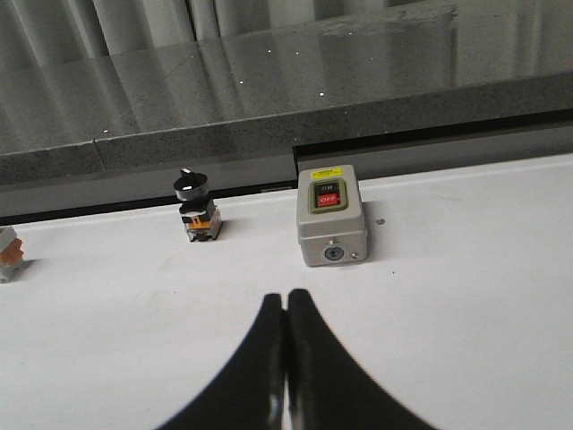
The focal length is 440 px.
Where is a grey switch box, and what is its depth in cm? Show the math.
Position in the image: (333, 233)
Endpoints: (296, 220), (363, 211)
Size in pixels = sqrt((363 - 296)^2 + (220 - 211)^2) = 68 px
Actual size ≈ 5.6 cm
Distance = focal length * actual size / size in pixels = 440 * 5.6 / 68 = 36.2 cm
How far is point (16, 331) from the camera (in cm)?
38.9
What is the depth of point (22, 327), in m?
0.393
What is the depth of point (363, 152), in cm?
50.4
